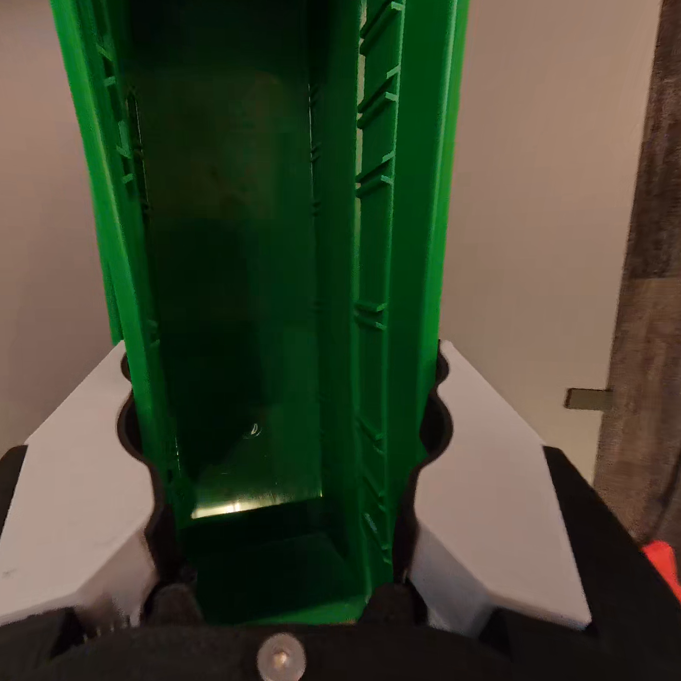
Compare the depth of point (176,480) and point (509,139). Which is farther?
Answer:
point (509,139)
Compare the depth of the top green bin seen at (236,228) and point (675,404). Which is farther?
Answer:
point (675,404)
Compare the depth of point (101,99) and point (299,122). Which is farther?
Answer:
point (299,122)
Compare the depth of point (28,29) and point (100,71). Which is farther?
Answer:
point (28,29)
